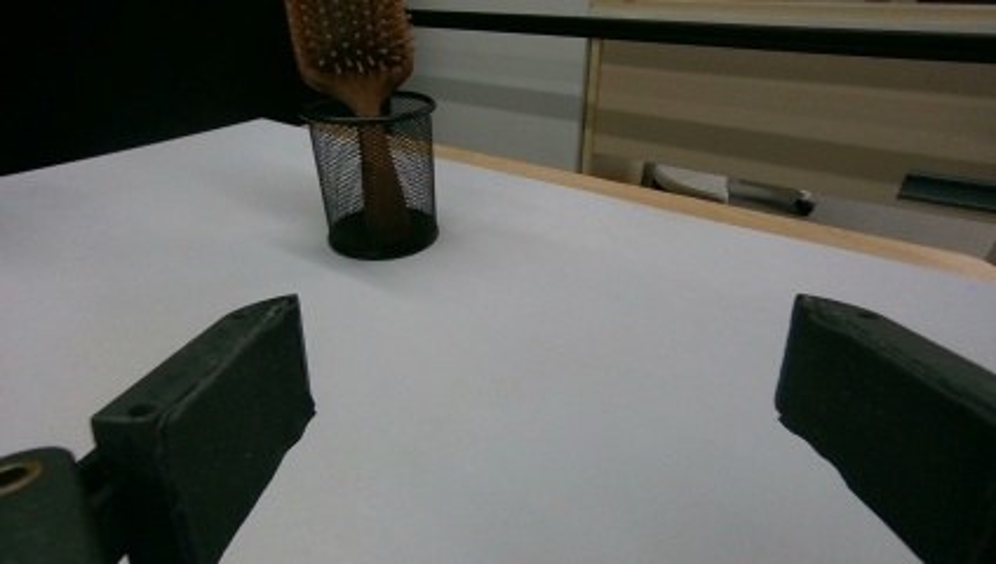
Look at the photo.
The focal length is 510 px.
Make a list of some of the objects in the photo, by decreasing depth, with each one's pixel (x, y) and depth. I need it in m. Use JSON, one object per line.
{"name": "wooden hairbrush", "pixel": [355, 52], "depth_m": 0.348}
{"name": "black mesh pen holder", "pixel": [377, 175], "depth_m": 0.328}

